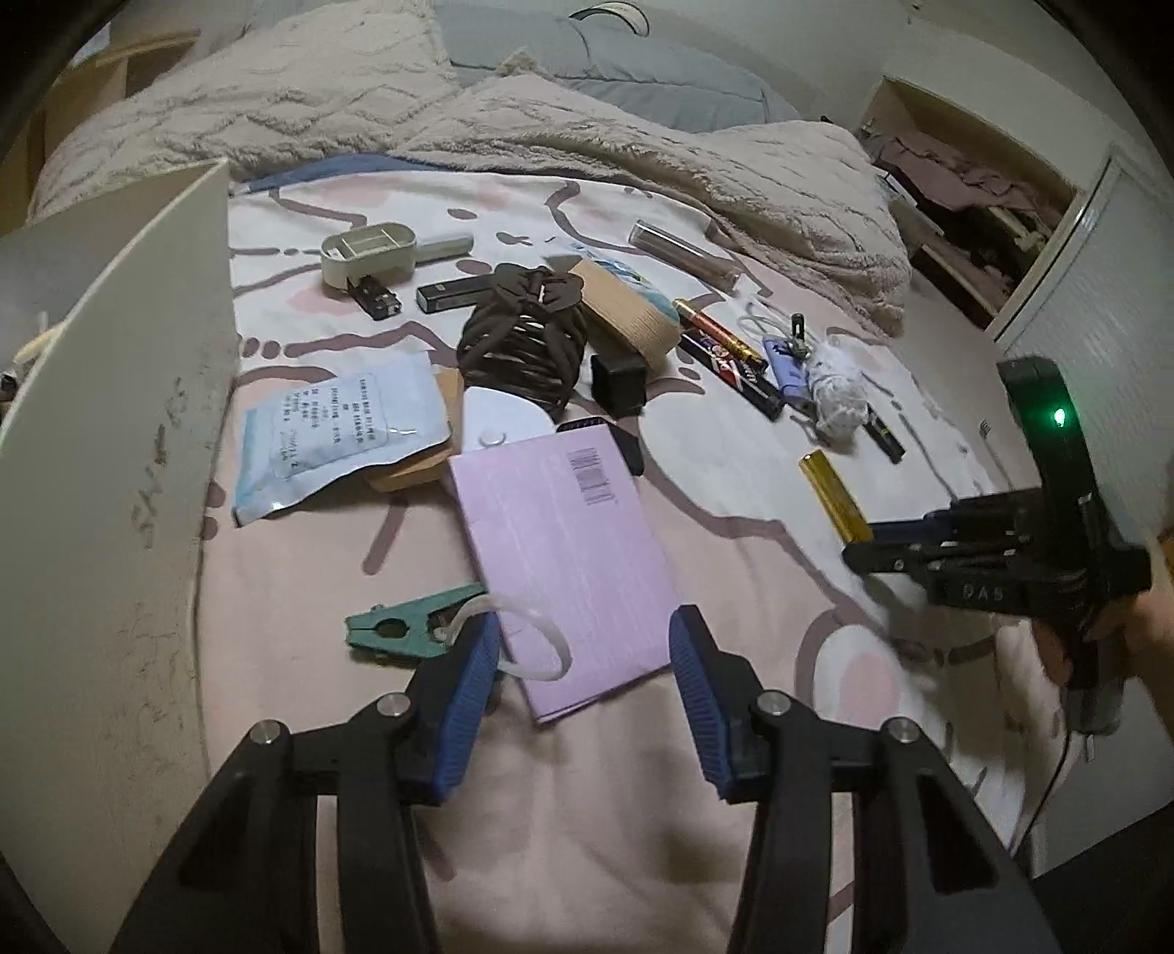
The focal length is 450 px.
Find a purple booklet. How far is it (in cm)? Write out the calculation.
Location: (556, 525)
Edges: (525, 440), (619, 687)
Apparent span = sqrt((619 - 525)^2 + (687 - 440)^2) = 264 px
True span: about 9.4 cm
Distance from the camera = focal length * true span / apparent span = 450 * 9.4 / 264 = 16.0 cm
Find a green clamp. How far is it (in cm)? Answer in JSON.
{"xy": [401, 630], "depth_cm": 13.4}
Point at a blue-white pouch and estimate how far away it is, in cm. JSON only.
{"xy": [307, 439], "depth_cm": 15.4}
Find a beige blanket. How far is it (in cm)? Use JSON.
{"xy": [507, 120], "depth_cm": 36.8}
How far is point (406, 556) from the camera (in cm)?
15.5
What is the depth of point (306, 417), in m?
0.160
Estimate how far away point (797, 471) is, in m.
0.240
